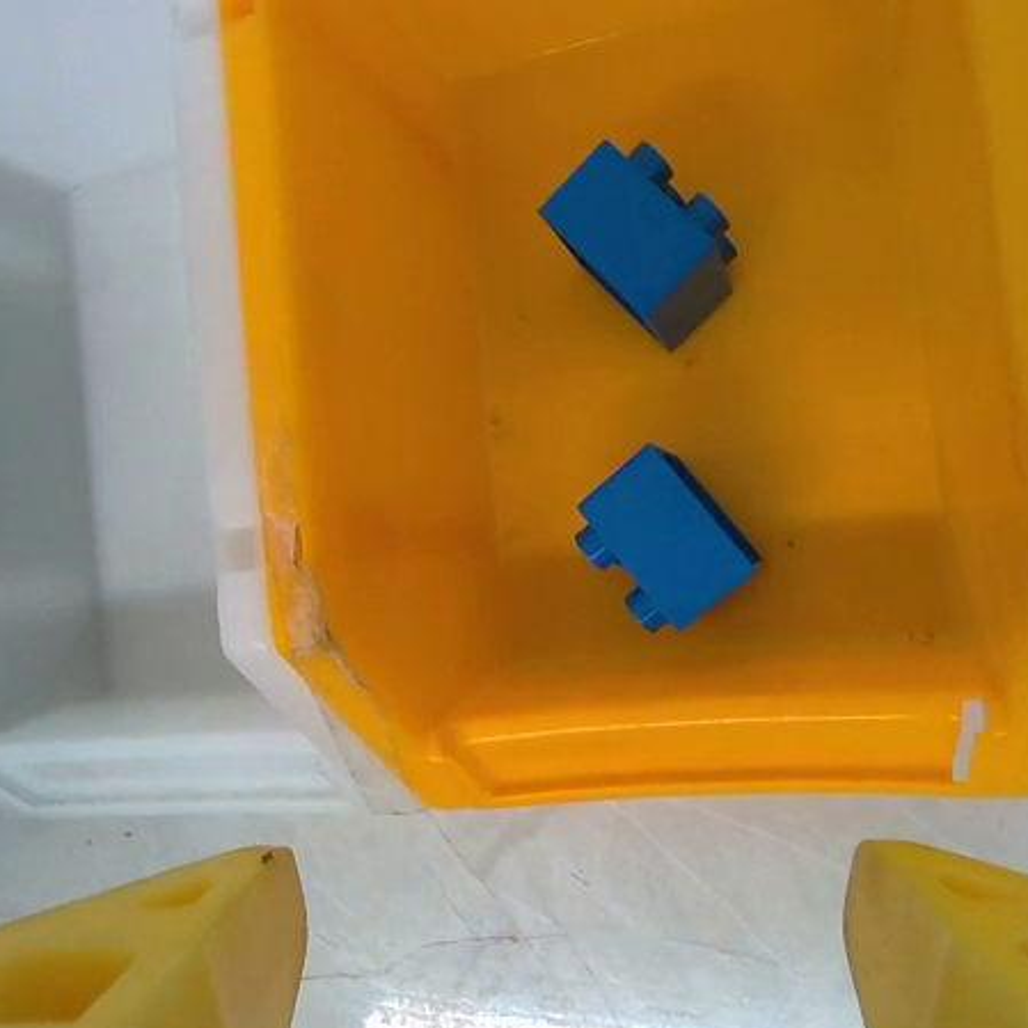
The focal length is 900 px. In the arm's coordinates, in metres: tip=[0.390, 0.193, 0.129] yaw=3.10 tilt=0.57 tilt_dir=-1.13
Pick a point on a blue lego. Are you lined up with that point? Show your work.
Blue lego: at (655, 250)
Spot straight below the gripper: (686, 760)
Gap right in the image ≈ -0.004 m
Gap up in the image ≈ 0.095 m
Image right, in the arm's axes = (cos(yaw), sin(yaw)) = (cos(3.10), sin(3.10)) = (-0.999, 0.042)
Image up, in the arm's axes = (-sin(yaw), cos(yaw)) = (-0.042, -0.999)
Move = gap right * image right + gap up * image up = -0.004 * (-0.999, 0.042) + 0.095 * (-0.042, -0.999) = (0.000, -0.095) m
New position = tip + move = (0.390, 0.193) + (0.000, -0.095) = (0.390, 0.098) m
Distance to move = sqrt(0.000^2 + (-0.095)^2) = 0.095 m
Lined up (within 0.02 m)? 0.095 >= 0.02, so no
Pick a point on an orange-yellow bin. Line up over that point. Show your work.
Orange-yellow bin: at (891, 399)
Spot straight below the gripper: (686, 760)
Gap right in the image ≈ 0.039 m
Gap up in the image ≈ 0.070 m
Image right, in the arm's axes = (cos(yaw), sin(yaw)) = (cos(3.10), sin(3.10)) = (-0.999, 0.042)
Image up, in the arm's axes = (-sin(yaw), cos(yaw)) = (-0.042, -0.999)
Move = gap right * image right + gap up * image up = 0.039 * (-0.999, 0.042) + 0.070 * (-0.042, -0.999) = (-0.042, -0.068) m
New position = tip + move = (0.390, 0.193) + (-0.042, -0.068) = (0.348, 0.125) m
Distance to move = sqrt((-0.042)^2 + (-0.068)^2) = 0.080 m
Lined up before moving (within 0.02 m)? 0.080 >= 0.02, so no
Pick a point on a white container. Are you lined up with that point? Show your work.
White container: at (30, 658)
Spot straight below the gripper: (686, 760)
Gap right in the image ≈ -0.161 m
Gap up in the image ≈ 0.015 m
Image right, in the arm's axes = (cos(yaw), sin(yaw)) = (cos(3.10), sin(3.10)) = (-0.999, 0.042)
Image up, in the arm's axes = (-sin(yaw), cos(yaw)) = (-0.042, -0.999)
Move = gap right * image right + gap up * image up = -0.161 * (-0.999, 0.042) + 0.015 * (-0.042, -0.999) = (0.160, -0.022) m
New position = tip + move = (0.390, 0.193) + (0.160, -0.022) = (0.550, 0.171) m
Distance to move = sqrt(0.160^2 + (-0.022)^2) = 0.162 m
Lined up (within 0.02 m)? 0.162 >= 0.02, so no
